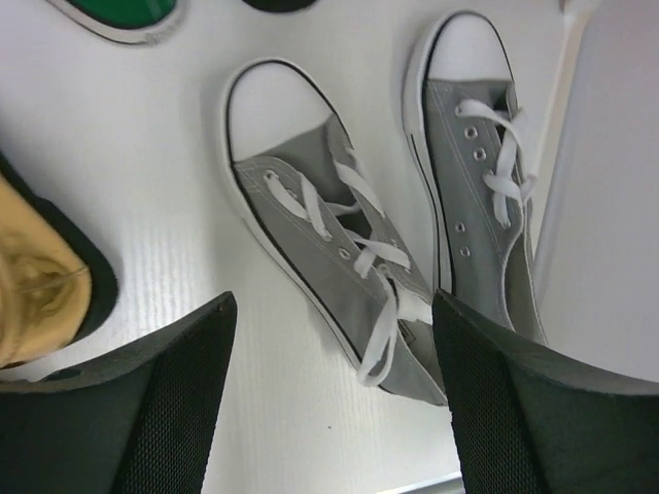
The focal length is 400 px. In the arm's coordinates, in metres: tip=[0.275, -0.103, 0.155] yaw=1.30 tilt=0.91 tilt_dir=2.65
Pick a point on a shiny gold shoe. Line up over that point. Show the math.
Shiny gold shoe: at (58, 283)
Spot straight below the gripper: (278, 274)
Error right in the picture: about -0.121 m
Error up in the picture: about 0.001 m
Picture right, in the arm's axes = (cos(yaw), sin(yaw)) = (cos(1.30), sin(1.30)) = (0.267, 0.964)
Picture up, in the arm's axes = (-sin(yaw), cos(yaw)) = (-0.964, 0.267)
Move = error right * picture right + error up * picture up = -0.121 * (0.267, 0.964) + 0.001 * (-0.964, 0.267) = (-0.033, -0.116) m
Target = tip + move = (0.275, -0.103) + (-0.033, -0.116) = (0.242, -0.219) m
Distance to move = sqrt((-0.033)^2 + (-0.116)^2) = 0.121 m
Lined up already (within 0.02 m)? 0.121 >= 0.02, so no
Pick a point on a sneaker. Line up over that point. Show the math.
Sneaker: at (301, 190)
Spot straight below the gripper: (278, 274)
Error right in the picture: about 0.006 m
Error up in the picture: about 0.053 m
Picture right, in the arm's axes = (cos(yaw), sin(yaw)) = (cos(1.30), sin(1.30)) = (0.267, 0.964)
Picture up, in the arm's axes = (-sin(yaw), cos(yaw)) = (-0.964, 0.267)
Move = error right * picture right + error up * picture up = 0.006 * (0.267, 0.964) + 0.053 * (-0.964, 0.267) = (-0.049, 0.020) m
Target = tip + move = (0.275, -0.103) + (-0.049, 0.020) = (0.226, -0.083) m
Distance to move = sqrt((-0.049)^2 + 0.020^2) = 0.053 m
Lined up already (within 0.02 m)? 0.053 >= 0.02, so no
